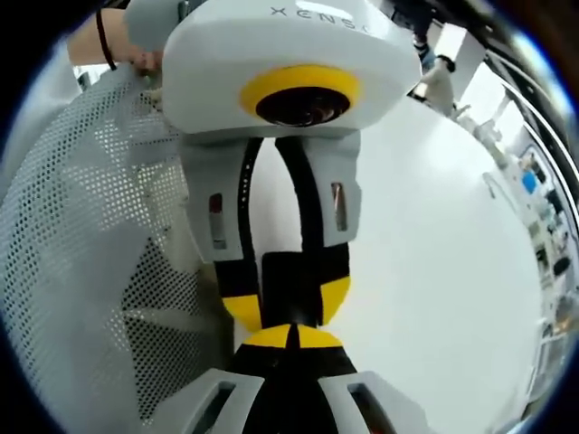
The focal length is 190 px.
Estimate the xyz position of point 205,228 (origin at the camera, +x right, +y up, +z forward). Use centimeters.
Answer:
(-4.0, 0.2, 8.3)

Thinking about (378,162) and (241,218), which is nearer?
(241,218)

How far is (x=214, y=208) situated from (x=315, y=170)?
0.050 meters

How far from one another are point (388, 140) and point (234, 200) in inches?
12.19

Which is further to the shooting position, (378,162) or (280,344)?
(378,162)

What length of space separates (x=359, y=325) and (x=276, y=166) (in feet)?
0.586

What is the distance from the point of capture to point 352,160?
3.51 inches

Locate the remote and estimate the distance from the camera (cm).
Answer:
[291,282], 13.1 cm

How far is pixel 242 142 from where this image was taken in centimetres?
7.3

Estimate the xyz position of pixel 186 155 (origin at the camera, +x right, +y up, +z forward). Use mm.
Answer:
(-45, 33, 68)

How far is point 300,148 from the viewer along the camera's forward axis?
81 millimetres

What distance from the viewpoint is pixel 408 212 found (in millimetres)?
203

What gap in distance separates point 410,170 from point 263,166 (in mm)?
222

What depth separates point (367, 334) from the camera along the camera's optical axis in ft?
0.450

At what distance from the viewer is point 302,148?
0.265 feet

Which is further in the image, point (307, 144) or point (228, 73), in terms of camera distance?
point (307, 144)

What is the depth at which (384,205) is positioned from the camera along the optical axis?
0.201 m

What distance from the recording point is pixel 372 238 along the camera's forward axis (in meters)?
0.179
